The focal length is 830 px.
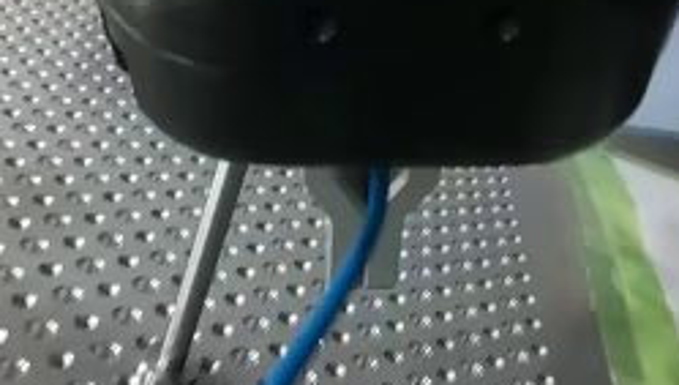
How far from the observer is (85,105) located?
38.9 cm

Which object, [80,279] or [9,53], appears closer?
[80,279]

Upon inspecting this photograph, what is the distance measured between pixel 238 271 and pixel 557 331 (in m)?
0.139

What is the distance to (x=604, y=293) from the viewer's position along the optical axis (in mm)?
401

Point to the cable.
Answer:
[293,359]

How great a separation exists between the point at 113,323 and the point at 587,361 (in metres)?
0.192

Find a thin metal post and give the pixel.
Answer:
(203, 277)

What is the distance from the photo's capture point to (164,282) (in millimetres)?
284

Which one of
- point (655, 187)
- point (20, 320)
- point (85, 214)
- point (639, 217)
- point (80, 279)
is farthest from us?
point (655, 187)

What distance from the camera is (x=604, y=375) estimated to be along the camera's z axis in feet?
1.089

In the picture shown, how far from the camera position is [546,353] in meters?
0.333

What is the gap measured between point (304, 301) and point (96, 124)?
0.141 meters

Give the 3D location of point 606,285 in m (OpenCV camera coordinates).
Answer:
(0.130, 0.045, 0.410)

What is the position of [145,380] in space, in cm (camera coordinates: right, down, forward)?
(-5.6, 5.5, 23.7)

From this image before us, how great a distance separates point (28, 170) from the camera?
0.319m

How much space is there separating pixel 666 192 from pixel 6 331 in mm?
482

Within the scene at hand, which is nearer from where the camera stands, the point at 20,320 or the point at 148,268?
the point at 20,320

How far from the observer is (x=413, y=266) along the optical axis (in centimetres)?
35.9

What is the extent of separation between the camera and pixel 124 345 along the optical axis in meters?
0.248
